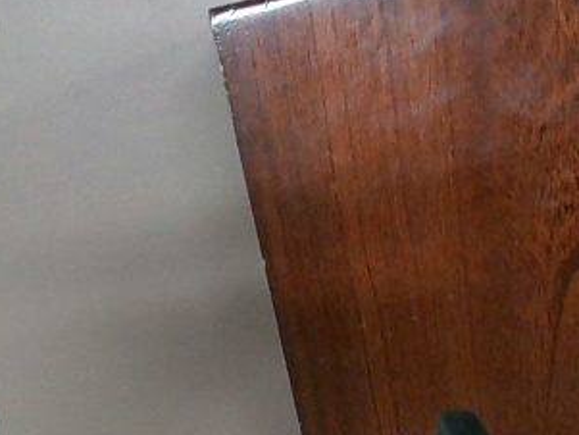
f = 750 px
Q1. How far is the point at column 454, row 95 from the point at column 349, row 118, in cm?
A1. 4.6 cm

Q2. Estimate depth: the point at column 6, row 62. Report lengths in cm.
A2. 50.9 cm

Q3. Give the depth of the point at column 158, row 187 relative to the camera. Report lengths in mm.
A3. 535 mm

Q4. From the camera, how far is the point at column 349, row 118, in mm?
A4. 321 mm

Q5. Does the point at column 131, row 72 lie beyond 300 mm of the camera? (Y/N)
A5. Y

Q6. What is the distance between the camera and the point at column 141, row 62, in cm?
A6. 51.6 cm

